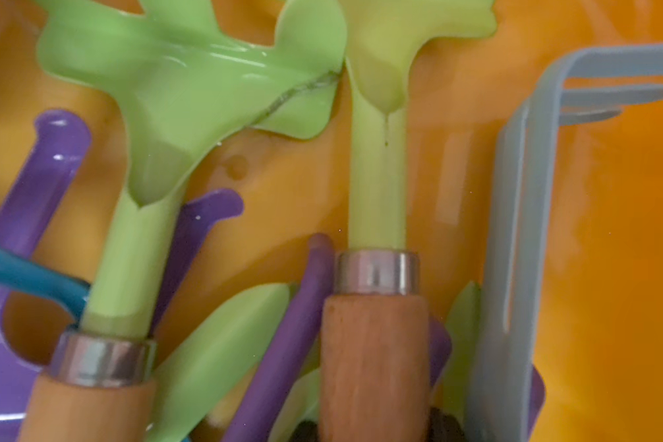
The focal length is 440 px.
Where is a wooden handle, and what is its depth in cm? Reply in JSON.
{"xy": [372, 417], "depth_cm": 8.1}
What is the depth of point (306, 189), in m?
0.116
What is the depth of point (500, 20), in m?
0.119
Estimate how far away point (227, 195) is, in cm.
10.9
